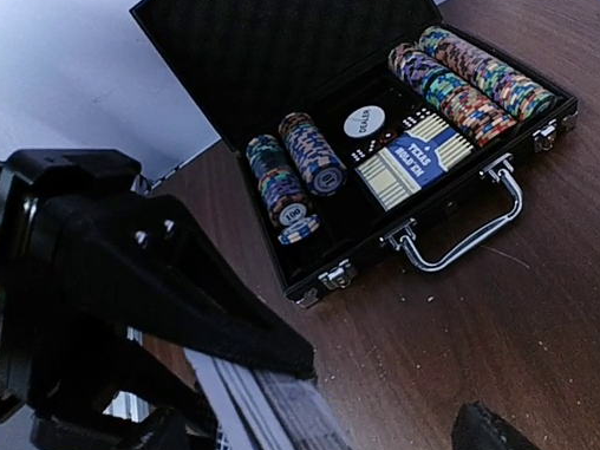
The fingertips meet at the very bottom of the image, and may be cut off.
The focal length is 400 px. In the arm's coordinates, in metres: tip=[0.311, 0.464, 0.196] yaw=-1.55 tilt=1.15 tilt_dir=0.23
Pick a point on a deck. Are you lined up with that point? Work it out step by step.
Deck: pixel (285, 424)
Where the gripper would land if lowered vertically: (320, 430)
Offset right in the image ≈ -0.006 m
Offset up in the image ≈ 0.001 m
Image right, in the arm's axes = (cos(yaw), sin(yaw)) = (cos(-1.55), sin(-1.55)) = (0.021, -1.000)
Image up, in the arm's axes = (-sin(yaw), cos(yaw)) = (1.000, 0.021)
Move = offset right * image right + offset up * image up = -0.006 * (0.021, -1.000) + 0.001 * (1.000, 0.021) = (0.001, 0.006) m
New position = tip + move = (0.311, 0.464) + (0.001, 0.006) = (0.312, 0.470) m
Distance to move = sqrt(0.001^2 + 0.006^2) = 0.006 m
Lined up (within 0.02 m)? 0.006 < 0.02, so yes
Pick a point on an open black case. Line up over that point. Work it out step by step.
Open black case: pixel (404, 149)
Where the gripper would land if lowered vertically: (320, 430)
Offset right in the image ≈ 0.018 m
Offset up in the image ≈ 0.247 m
Image right, in the arm's axes = (cos(yaw), sin(yaw)) = (cos(-1.55), sin(-1.55)) = (0.021, -1.000)
Image up, in the arm's axes = (-sin(yaw), cos(yaw)) = (1.000, 0.021)
Move = offset right * image right + offset up * image up = 0.018 * (0.021, -1.000) + 0.247 * (1.000, 0.021) = (0.247, -0.013) m
New position = tip + move = (0.311, 0.464) + (0.247, -0.013) = (0.558, 0.451) m
Distance to move = sqrt(0.247^2 + (-0.013)^2) = 0.247 m
Already lined up (within 0.02 m)? 0.247 >= 0.02, so no
